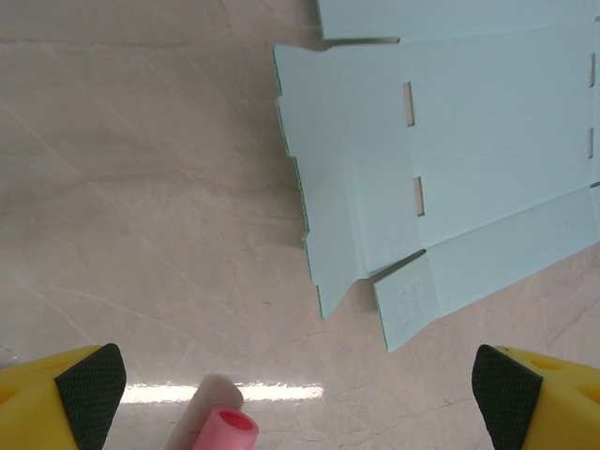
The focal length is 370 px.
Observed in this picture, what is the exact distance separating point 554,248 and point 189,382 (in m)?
0.24

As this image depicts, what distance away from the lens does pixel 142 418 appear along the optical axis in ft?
0.48

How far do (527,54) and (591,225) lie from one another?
0.436 ft

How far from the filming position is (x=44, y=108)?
4.64 inches

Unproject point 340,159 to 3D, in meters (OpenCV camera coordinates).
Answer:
(0.021, -0.030, 0.165)

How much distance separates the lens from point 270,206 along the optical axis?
0.15 metres

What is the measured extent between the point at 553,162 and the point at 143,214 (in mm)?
238

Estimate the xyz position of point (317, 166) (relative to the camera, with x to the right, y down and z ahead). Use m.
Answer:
(0.010, -0.026, 0.158)

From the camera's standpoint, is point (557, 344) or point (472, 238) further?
point (557, 344)

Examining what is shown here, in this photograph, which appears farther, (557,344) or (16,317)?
(557,344)

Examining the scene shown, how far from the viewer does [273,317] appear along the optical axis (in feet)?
0.54

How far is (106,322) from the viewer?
136mm

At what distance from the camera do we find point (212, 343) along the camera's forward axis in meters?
0.15

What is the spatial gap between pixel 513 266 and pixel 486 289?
2.6cm

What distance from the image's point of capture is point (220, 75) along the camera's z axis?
139 mm

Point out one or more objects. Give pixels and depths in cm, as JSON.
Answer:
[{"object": "pink cylinder", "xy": [224, 427], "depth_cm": 14.3}]

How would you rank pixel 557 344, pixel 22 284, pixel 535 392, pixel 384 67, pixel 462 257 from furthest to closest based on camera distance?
pixel 557 344 → pixel 462 257 → pixel 384 67 → pixel 22 284 → pixel 535 392

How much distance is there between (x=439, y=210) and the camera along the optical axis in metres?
0.19
